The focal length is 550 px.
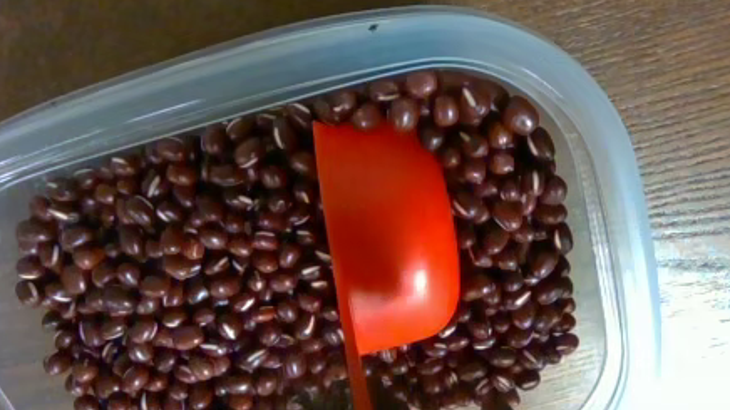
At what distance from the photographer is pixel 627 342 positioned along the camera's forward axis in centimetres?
11.1

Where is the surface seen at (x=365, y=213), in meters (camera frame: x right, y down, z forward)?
(0.000, 0.002, 0.117)

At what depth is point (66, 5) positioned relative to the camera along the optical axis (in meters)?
0.172

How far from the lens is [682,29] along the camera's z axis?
158 millimetres

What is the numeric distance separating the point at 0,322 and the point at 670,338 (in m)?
0.207

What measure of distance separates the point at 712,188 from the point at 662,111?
0.108ft

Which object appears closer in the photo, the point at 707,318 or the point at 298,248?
the point at 298,248

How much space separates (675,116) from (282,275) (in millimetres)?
131

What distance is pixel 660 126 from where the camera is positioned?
0.167m

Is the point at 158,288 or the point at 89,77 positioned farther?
the point at 89,77

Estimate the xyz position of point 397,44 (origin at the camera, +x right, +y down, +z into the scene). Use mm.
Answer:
(6, -28, 96)

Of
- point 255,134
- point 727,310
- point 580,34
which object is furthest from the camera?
point 727,310

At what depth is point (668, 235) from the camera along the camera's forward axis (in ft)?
0.581

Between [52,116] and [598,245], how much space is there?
11.2cm

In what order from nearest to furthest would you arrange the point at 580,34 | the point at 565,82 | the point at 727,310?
the point at 565,82 < the point at 580,34 < the point at 727,310

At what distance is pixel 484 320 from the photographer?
0.446 ft

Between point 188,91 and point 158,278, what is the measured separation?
5.6cm

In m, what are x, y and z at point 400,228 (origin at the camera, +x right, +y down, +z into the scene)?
(0.008, 0.005, 0.117)

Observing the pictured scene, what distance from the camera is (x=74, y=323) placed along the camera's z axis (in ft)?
0.493

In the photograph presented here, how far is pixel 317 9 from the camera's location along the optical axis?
16.6 cm

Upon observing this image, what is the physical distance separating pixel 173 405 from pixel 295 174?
0.240 ft

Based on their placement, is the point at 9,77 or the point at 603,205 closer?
the point at 603,205

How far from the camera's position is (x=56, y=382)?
0.486 feet
